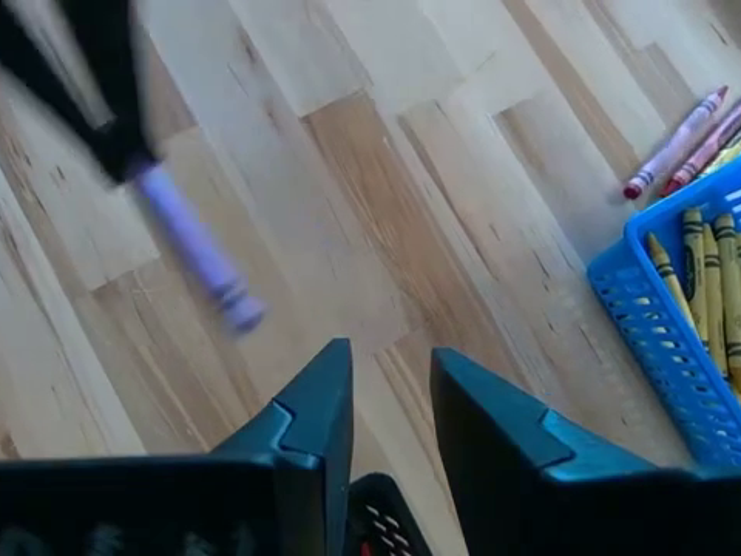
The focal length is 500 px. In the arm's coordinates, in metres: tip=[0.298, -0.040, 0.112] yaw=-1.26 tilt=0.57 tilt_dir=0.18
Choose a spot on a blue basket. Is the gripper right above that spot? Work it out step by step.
Blue basket: pixel (740, 309)
Spot straight below the gripper: (355, 374)
Gap right in the picture ≈ 0.189 m
Gap up in the picture ≈ 0.032 m
Picture right, in the arm's axes = (cos(yaw), sin(yaw)) = (cos(-1.26), sin(-1.26)) = (0.306, -0.952)
Picture up, in the arm's axes = (-sin(yaw), cos(yaw)) = (0.952, 0.306)
Move = gap right × picture right + gap up × picture up = 0.189 × (0.306, -0.952) + 0.032 × (0.952, 0.306) = (0.088, -0.170) m
Target = tip + move = (0.298, -0.040) + (0.088, -0.170) = (0.386, -0.210) m
Length of the move = √(0.088² + (-0.170)²) = 0.191 m
Lined up (within 0.02 m)? 0.191 ≥ 0.02, so no
